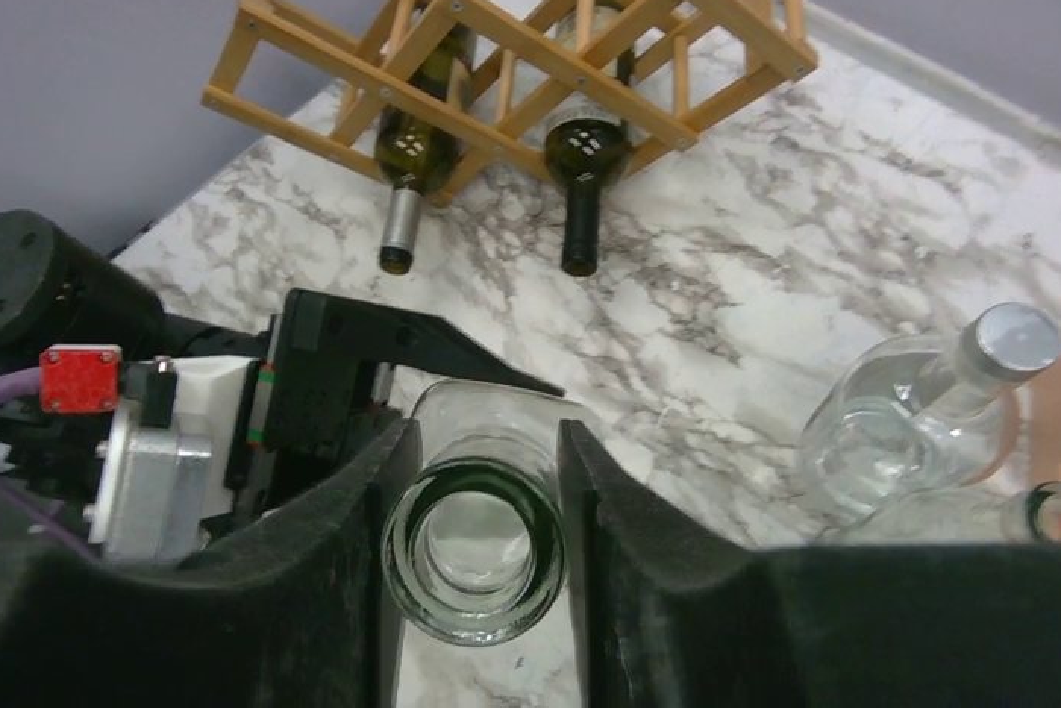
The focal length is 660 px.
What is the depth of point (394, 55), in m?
0.488
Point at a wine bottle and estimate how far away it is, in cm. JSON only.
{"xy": [416, 150], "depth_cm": 55.6}
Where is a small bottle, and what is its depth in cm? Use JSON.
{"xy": [1054, 511], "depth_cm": 23.1}
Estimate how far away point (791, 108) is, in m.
0.630
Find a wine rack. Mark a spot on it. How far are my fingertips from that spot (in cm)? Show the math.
Where the fingertips would meet: at (492, 432), depth ≈ 14.9 cm
Wine rack: at (358, 64), depth ≈ 48.9 cm
Forward = object depth − fingertip depth = 48.9 − 14.9 = 34.0 cm
Right of the fingertips ≈ -11.2 cm
Down from the fingertips ≈ -23.1 cm
Total distance = √(forward² + right² + down²) = √(34.0² + (-11.2)² + (-23.1)²) = 42.6 cm
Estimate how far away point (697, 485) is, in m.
0.505
